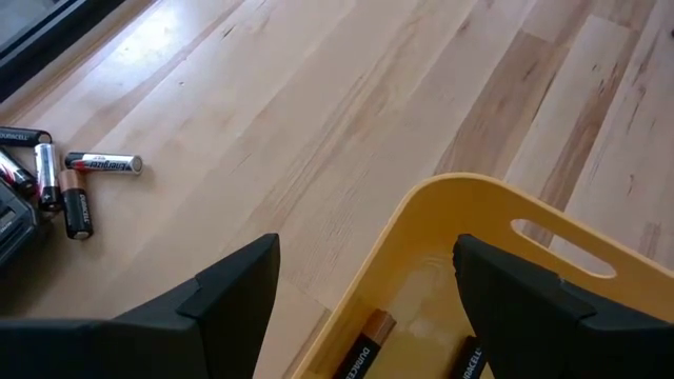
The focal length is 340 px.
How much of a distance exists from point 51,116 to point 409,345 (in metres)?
0.312

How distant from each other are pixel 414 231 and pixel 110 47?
0.977ft

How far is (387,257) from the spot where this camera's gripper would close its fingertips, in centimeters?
6.0

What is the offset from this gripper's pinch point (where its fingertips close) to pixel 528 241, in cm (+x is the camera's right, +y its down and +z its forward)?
(8.4, 0.6, 6.0)

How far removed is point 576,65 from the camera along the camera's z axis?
0.272 metres

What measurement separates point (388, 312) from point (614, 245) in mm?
116

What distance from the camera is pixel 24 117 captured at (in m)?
0.265

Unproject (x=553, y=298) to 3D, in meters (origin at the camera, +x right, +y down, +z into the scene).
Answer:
(0.041, 0.021, 0.065)

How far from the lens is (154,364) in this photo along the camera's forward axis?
46mm

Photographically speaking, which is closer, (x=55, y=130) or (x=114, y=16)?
(x=55, y=130)

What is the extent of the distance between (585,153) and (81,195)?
0.353 meters

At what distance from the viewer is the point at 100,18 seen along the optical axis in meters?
0.302

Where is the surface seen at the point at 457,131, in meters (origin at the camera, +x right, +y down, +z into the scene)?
(0.087, -0.045, 0.252)

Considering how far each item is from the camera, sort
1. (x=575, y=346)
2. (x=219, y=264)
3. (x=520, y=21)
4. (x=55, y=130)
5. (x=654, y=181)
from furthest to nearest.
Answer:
(x=520, y=21), (x=55, y=130), (x=654, y=181), (x=219, y=264), (x=575, y=346)

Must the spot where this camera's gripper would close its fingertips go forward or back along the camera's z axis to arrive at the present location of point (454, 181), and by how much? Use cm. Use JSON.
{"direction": "forward", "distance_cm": 4.3}

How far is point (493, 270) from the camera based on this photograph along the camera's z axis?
0.083 meters

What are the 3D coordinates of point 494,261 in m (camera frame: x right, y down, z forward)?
(0.039, 0.017, 0.084)

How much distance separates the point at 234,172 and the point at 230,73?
90mm

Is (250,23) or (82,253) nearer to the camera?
(82,253)

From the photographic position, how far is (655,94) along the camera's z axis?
26.0cm

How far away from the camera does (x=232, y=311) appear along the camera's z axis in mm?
71

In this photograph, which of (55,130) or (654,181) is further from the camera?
(55,130)

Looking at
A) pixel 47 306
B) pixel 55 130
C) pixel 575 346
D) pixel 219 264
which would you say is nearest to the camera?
pixel 575 346

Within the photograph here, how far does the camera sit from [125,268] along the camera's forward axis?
21.9 centimetres

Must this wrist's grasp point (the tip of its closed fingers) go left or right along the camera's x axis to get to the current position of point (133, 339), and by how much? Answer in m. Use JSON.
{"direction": "left", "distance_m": 0.036}

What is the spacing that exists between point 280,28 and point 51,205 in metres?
0.218

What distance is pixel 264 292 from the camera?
3.57 inches
